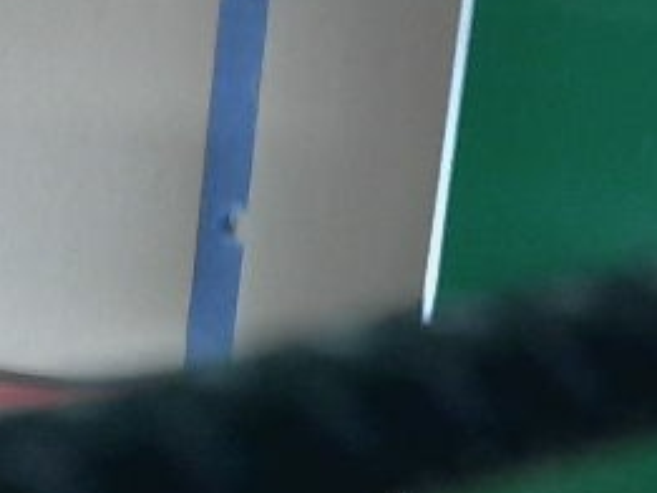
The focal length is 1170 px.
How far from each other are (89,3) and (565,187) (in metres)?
0.126

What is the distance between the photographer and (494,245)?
17.6 cm

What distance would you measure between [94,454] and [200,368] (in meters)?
0.110

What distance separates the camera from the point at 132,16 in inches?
10.10

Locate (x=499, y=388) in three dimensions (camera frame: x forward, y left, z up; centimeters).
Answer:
(16.3, -2.4, -2.0)

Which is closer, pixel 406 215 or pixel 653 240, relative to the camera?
pixel 653 240

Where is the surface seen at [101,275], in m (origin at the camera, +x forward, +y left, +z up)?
(0.263, 0.049, -0.007)

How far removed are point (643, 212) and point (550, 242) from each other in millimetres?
15

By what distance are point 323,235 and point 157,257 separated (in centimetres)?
3.6

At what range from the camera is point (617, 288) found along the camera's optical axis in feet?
0.570

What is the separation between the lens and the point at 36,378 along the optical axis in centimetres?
26.7

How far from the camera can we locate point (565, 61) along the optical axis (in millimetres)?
173

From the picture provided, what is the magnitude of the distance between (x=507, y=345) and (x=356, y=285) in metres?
0.093

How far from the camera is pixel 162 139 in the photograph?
25.8 cm

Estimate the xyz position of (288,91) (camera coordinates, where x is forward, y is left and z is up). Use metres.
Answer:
(0.253, 0.008, 0.032)

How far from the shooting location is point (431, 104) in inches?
9.79

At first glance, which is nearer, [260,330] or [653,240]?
[653,240]

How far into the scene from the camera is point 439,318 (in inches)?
7.00

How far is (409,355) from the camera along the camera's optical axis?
0.164 m

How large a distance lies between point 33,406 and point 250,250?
0.198 ft

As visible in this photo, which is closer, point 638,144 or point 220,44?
point 638,144
